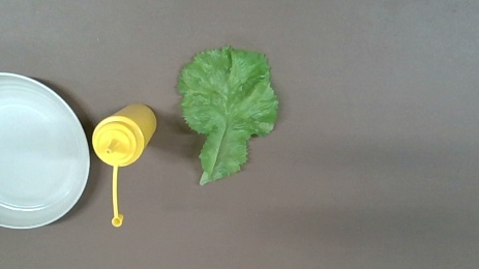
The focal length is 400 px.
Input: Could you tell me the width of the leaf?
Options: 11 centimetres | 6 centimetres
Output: 11 centimetres
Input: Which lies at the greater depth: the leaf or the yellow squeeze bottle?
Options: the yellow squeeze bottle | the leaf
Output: the leaf
